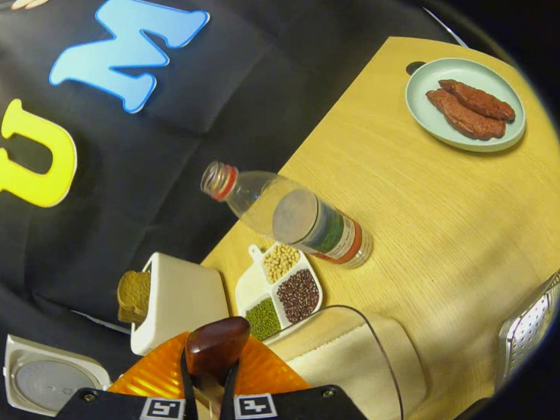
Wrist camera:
Question: Estimate the distance between the camera and the surface at (18, 309). Answer in a sentence.
Answer: Measured from the camera, the surface at (18, 309) is 0.428 meters away.

Question: Identify the one closer to the camera: the dark wooden spoon near (216, 344) or the surface at (36, 181). Answer in a sentence.
Answer: Measured from the camera, the closer of the dark wooden spoon near (216, 344) and the surface at (36, 181) is the dark wooden spoon near (216, 344).

Question: The surface at (92, 214) is how far from the camera? Answer in a sentence.
Answer: In camera coordinates, the surface at (92, 214) has a depth of 0.524 meters.

Question: Determine whether the surface at (324, 93) or the surface at (391, 116) is closer to the camera. Answer in a sentence.
Answer: In the comparison between the surface at (324, 93) and the surface at (391, 116), the closer to the camera is the surface at (391, 116).

Question: Compare the depth of the surface at (146, 283) and the surface at (285, 213). Which is farther? Answer in a sentence.
Answer: Between the surface at (285, 213) and the surface at (146, 283), the one that lies farther from the camera is the surface at (146, 283).

Question: Report the point-to-point distance between the surface at (36, 181) and the surface at (391, 116). Answer in a sentence.
Answer: Between the surface at (36, 181) and the surface at (391, 116), the distance is 0.846 meters.

Question: If you measured straight from the dark wooden spoon near (216, 344) to the surface at (18, 309) with a ruler, what would you get? Answer in a sentence.
Answer: The actual distance between the dark wooden spoon near (216, 344) and the surface at (18, 309) is close to 1.035 meters.

Question: Quick check: how far is the surface at (92, 214) from the surface at (146, 283)? Reply in plain English.
Answer: Straight-line distance, the surface at (92, 214) to the surface at (146, 283): 0.346 meters.

